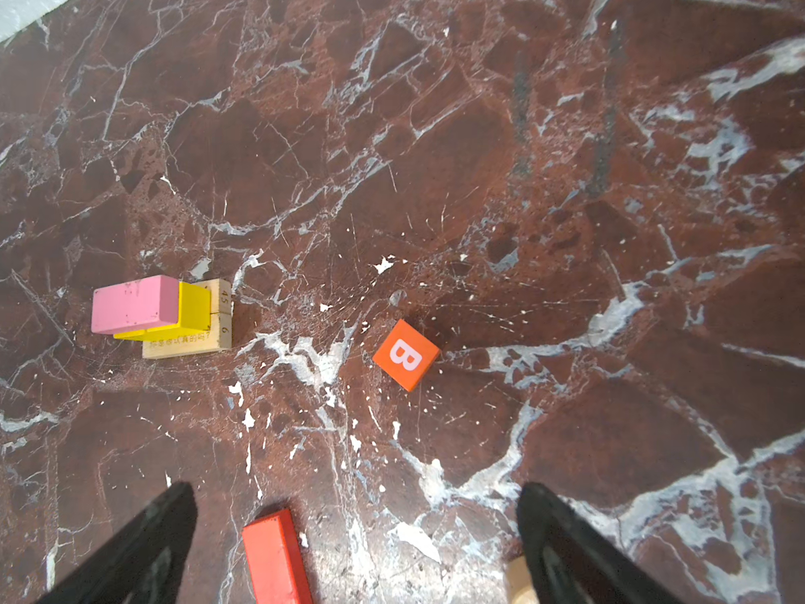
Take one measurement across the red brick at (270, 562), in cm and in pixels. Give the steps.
True size ≈ 3.3 cm
Edges: (249, 568), (301, 555)
Size in pixels = √((301 − 249)² + (568 − 555)²) = 54 px
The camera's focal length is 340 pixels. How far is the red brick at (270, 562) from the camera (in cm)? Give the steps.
Depth = focal length × true size ÷ size in pixels = 340 × 3.3 ÷ 54 = 20.8 cm
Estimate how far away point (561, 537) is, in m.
0.075
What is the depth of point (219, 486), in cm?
24.7
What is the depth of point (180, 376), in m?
0.275
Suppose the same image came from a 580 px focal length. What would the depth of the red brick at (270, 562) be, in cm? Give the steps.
Depth = focal length × true size ÷ size in pixels = 580 × 3.3 ÷ 54 = 35.4 cm
